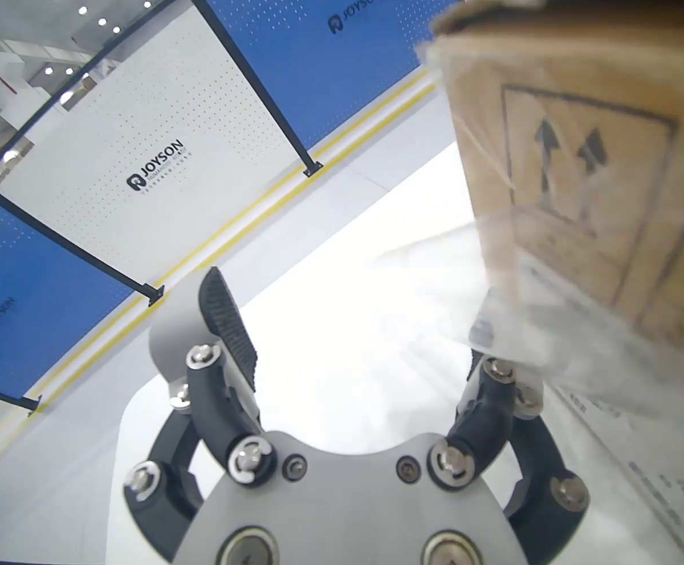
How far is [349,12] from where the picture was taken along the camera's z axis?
1.488m

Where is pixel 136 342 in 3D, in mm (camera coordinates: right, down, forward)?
(-1353, 396, 1775)

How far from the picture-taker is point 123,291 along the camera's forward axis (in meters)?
1.964

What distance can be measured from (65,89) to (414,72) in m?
2.045

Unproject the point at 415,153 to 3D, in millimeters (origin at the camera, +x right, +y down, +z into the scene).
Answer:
(395, -696, 1441)

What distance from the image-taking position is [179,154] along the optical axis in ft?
5.266

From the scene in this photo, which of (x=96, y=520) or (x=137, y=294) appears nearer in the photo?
(x=96, y=520)

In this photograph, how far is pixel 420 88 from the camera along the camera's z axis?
1.820 meters

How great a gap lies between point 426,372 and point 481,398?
10.7 cm

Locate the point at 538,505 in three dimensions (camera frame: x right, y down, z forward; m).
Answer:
(0.048, 0.054, 0.061)

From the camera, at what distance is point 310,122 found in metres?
1.802

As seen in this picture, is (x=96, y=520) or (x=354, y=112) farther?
(x=354, y=112)

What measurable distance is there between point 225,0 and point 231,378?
77.22 inches

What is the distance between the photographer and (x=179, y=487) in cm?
7.0

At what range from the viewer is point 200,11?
125.6 centimetres

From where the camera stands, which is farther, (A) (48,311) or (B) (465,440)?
(A) (48,311)

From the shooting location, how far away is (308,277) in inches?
11.50

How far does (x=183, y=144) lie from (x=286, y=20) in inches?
35.81

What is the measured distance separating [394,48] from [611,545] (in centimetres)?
231.2

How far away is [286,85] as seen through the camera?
5.300ft

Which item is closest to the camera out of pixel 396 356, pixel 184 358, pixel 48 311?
pixel 184 358

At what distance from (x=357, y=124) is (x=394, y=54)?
488mm

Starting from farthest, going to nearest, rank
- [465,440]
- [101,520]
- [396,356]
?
[101,520] → [396,356] → [465,440]
